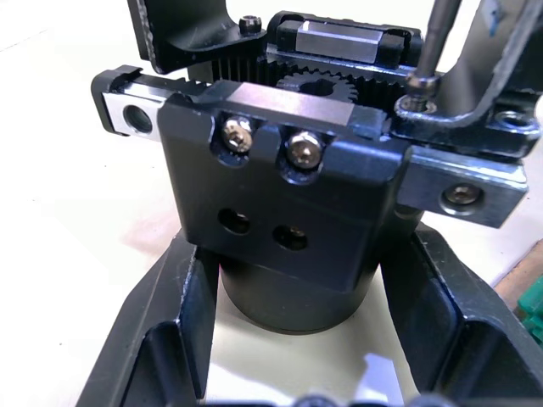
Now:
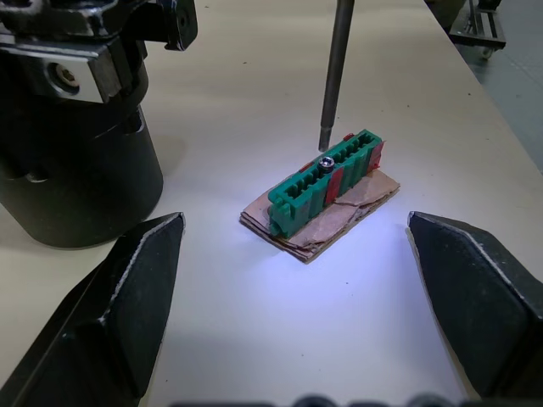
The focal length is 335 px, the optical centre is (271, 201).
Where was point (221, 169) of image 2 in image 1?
hidden
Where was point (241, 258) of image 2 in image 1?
hidden
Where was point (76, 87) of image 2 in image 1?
[457, 206]
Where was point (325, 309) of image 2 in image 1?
out of view
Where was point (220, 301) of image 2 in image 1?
out of view
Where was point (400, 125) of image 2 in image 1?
out of view
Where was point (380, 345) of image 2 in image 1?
out of view
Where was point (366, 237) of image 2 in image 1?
out of view
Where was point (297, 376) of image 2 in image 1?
out of view
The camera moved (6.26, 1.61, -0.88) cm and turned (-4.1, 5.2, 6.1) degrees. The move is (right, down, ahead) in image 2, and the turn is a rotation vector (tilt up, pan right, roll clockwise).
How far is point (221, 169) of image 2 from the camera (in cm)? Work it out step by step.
Match in image 1: hidden, so can't triangulate
Depth ≈ 12.5 cm
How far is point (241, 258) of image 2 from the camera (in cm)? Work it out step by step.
Match in image 1: hidden, so can't triangulate
Depth ≈ 9.9 cm
